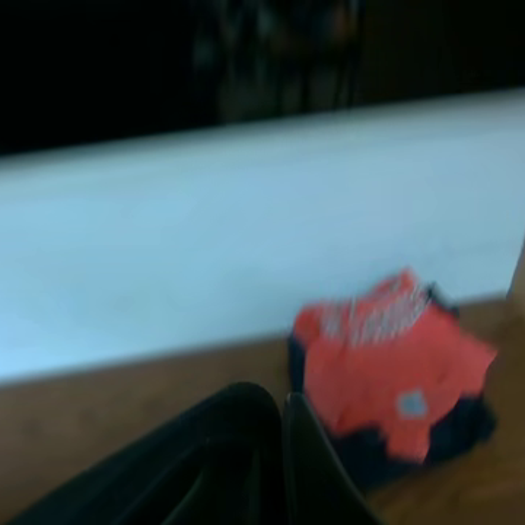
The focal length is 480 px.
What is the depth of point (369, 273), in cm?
81.9
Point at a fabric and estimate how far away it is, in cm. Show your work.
Position in the image: (394, 362)
Edges: (319, 304), (441, 419)
Size in pixels = sqrt((441 - 319)**2 + (419 - 304)**2) = 168 px
Real size ~ 23.1 cm
Distance from the camera = focal length * real size / size in pixels = 480 * 23.1 / 168 = 66.0 cm
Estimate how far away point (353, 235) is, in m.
0.77
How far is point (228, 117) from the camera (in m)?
0.64
